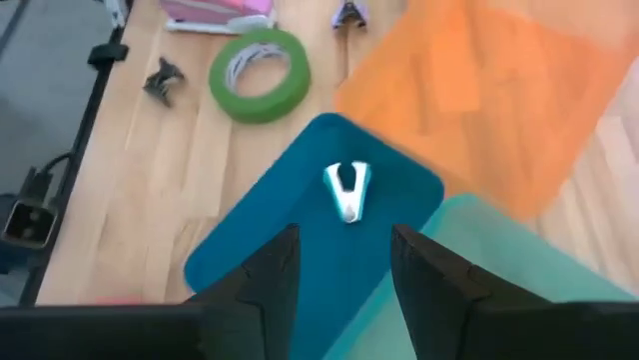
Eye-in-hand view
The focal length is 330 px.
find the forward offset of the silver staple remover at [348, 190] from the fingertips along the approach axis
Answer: 190 mm.
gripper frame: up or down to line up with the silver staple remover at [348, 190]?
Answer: Down.
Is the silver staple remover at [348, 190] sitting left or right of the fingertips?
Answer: Right.
